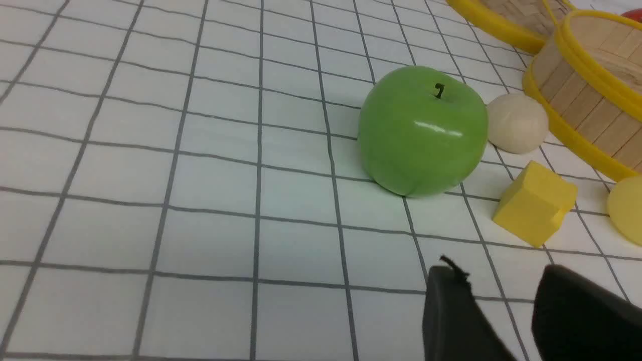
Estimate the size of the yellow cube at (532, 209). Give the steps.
Actual span ≈ 4.7 cm
Opposite edges: (516, 235), (555, 173)
Apparent span = sqrt((555 - 516)^2 + (235 - 173)^2) = 73 px
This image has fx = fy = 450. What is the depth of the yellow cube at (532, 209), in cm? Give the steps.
Distance = focal length * actual span / apparent span = 450 * 4.7 / 73 = 29.0 cm
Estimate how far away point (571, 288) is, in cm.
10.2
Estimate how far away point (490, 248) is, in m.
0.278
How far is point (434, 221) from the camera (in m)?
0.279
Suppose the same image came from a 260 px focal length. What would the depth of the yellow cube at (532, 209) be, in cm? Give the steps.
Distance = focal length * actual span / apparent span = 260 * 4.7 / 73 = 16.7 cm
